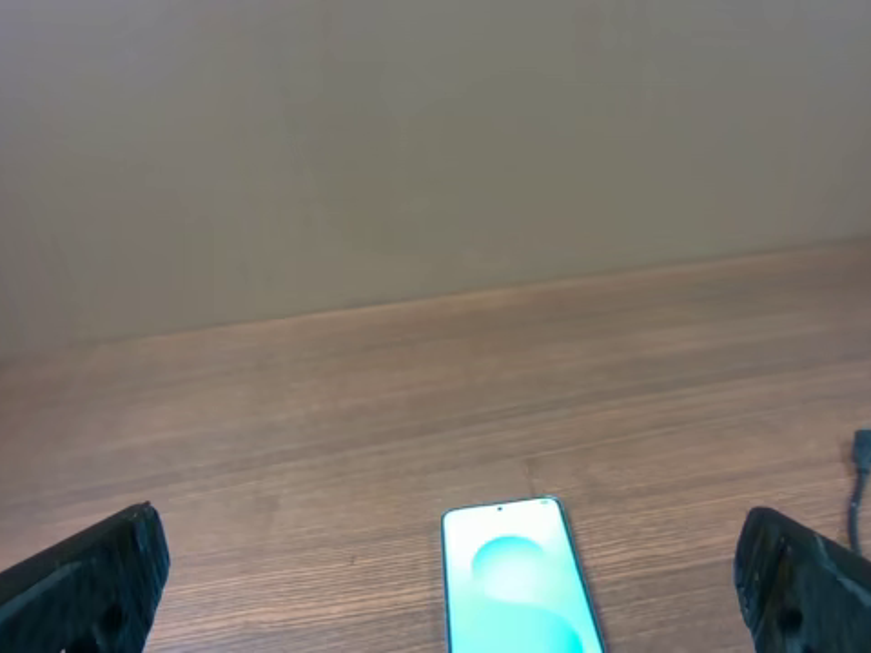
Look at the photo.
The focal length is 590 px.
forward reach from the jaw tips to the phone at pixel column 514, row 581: 13.9 centimetres
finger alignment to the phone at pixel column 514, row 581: 2.8 centimetres right, 17.3 centimetres down
